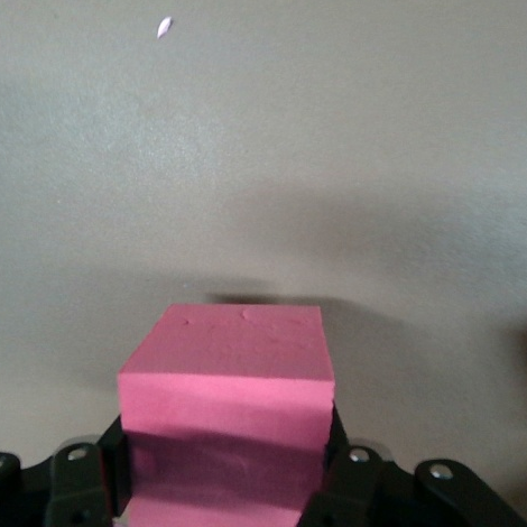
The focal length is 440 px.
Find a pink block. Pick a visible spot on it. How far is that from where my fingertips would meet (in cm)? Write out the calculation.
Where the fingertips would meet: pixel (233, 427), depth ≈ 16.4 cm
Pink block: pixel (225, 387), depth ≈ 11.7 cm
Ahead = object depth − fingertip depth = 11.7 − 16.4 = -4.7 cm
Right of the fingertips ≈ 0.1 cm
Down from the fingertips ≈ -2.9 cm
Total distance = √(ahead² + right² + down²) = √((-4.7)² + 0.1² + (-2.9)²) = 5.5 cm
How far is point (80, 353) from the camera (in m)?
0.22
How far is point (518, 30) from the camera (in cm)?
17.9
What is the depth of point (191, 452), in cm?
12.2
